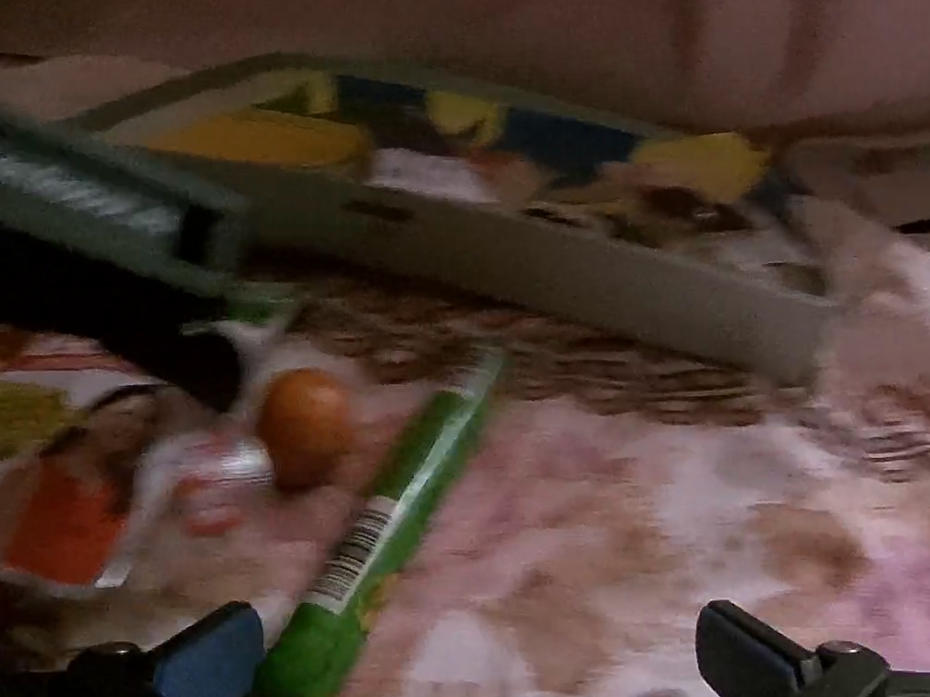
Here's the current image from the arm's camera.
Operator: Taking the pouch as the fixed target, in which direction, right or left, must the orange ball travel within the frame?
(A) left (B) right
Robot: A
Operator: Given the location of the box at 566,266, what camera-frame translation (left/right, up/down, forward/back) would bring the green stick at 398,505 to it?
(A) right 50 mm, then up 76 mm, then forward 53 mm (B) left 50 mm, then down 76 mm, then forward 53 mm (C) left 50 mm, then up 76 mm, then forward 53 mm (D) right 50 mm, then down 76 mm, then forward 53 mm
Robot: A
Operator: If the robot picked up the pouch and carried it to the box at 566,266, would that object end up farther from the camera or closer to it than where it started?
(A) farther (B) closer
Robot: A
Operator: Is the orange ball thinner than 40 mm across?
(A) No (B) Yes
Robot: B
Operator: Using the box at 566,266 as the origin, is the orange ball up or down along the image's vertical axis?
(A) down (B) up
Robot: A
